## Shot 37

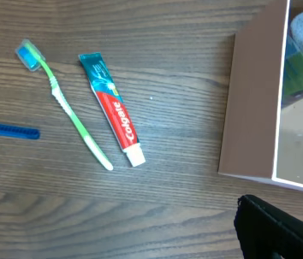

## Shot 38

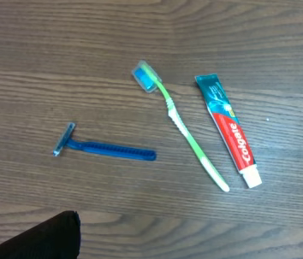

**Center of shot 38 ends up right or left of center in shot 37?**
left

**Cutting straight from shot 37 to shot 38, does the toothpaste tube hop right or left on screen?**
right

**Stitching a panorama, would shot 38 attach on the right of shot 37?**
no

